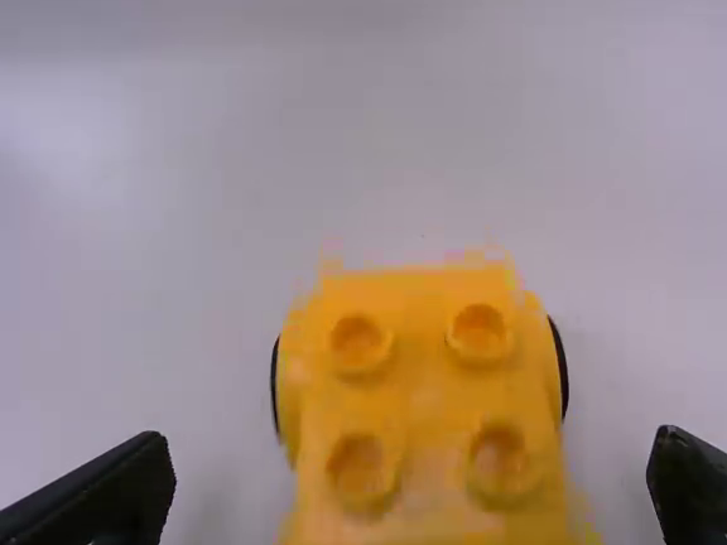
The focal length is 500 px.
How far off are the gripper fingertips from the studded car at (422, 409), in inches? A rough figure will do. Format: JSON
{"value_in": 1}
